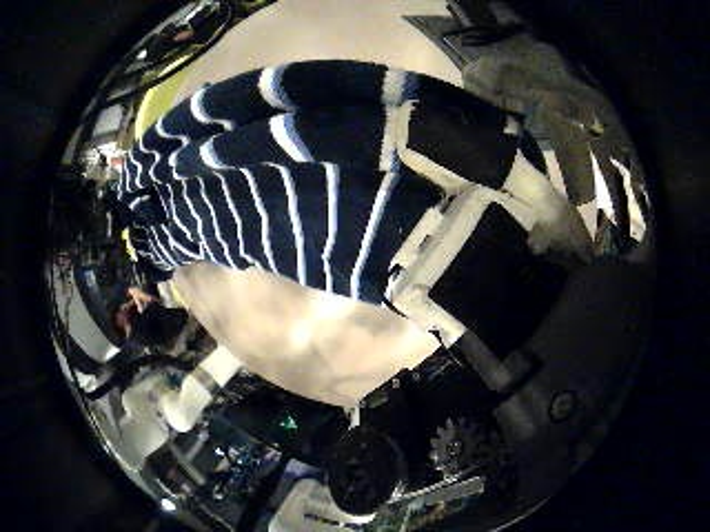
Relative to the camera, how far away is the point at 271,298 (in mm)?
224

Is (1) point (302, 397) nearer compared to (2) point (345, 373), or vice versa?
(2) point (345, 373)

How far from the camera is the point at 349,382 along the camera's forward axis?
246mm

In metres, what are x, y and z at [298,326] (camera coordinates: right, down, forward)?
(-0.074, 0.095, 0.228)

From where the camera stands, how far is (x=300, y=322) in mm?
224

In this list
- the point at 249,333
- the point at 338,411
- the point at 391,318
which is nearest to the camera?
the point at 391,318

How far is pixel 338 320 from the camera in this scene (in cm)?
20.6

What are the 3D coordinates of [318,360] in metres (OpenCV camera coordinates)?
(-0.050, 0.159, 0.244)

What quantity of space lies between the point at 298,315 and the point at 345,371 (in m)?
0.120

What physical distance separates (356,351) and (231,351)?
13.24 inches

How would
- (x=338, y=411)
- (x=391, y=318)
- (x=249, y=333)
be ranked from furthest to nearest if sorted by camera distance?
(x=338, y=411), (x=249, y=333), (x=391, y=318)

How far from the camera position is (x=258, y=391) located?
1.500 ft

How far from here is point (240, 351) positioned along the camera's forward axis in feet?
1.027

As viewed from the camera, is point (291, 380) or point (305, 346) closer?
point (305, 346)

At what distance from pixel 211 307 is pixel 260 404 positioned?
39.8 cm

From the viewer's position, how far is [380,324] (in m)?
0.192

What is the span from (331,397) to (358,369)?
0.135 meters

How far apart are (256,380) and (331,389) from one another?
1.237 ft

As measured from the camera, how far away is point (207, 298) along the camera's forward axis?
28.2cm

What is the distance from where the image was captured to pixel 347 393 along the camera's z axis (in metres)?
0.261

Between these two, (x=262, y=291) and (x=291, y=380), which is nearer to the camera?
(x=262, y=291)

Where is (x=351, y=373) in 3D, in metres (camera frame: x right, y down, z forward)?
(0.004, 0.178, 0.236)

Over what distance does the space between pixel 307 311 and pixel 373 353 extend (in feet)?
0.353
